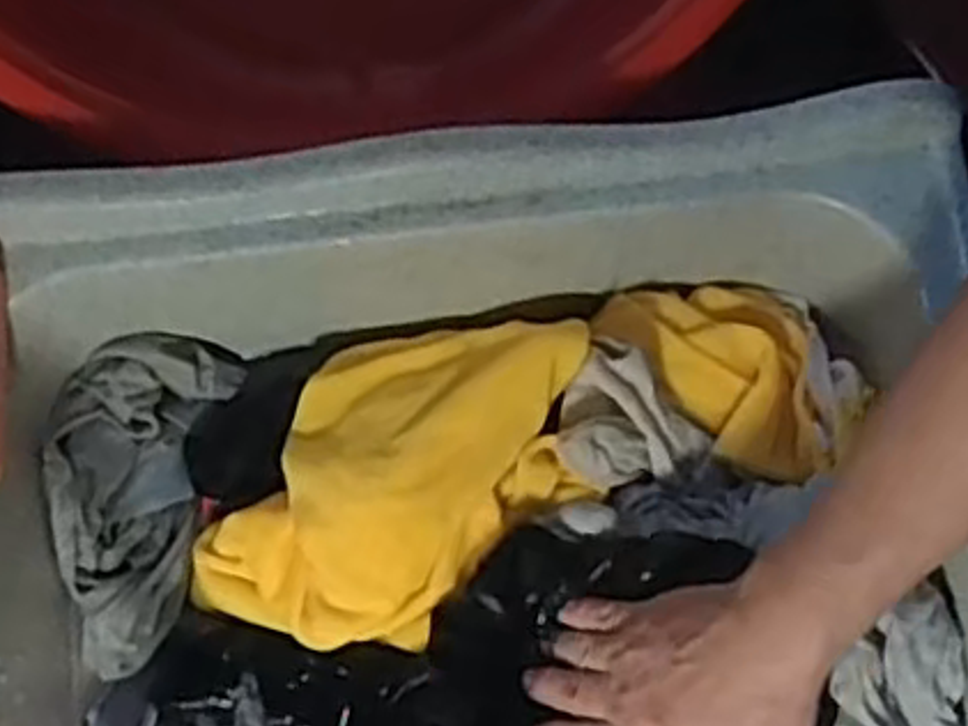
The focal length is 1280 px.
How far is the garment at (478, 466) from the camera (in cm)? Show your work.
Endpoints: (190, 598), (817, 323)
True size ≈ 35.5 cm
Size in pixels = √((817 - 190)² + (598 - 323)²) = 685 px
Depth = focal length · true size / size in pixels = 1280 · 35.5 / 685 = 66.3 cm
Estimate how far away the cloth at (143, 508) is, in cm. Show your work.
Endpoints: (178, 334), (88, 678)
True size ≈ 18.6 cm
Size in pixels = √((178 - 88)² + (678 - 334)²) = 356 px
Depth = focal length · true size / size in pixels = 1280 · 18.6 / 356 = 66.9 cm
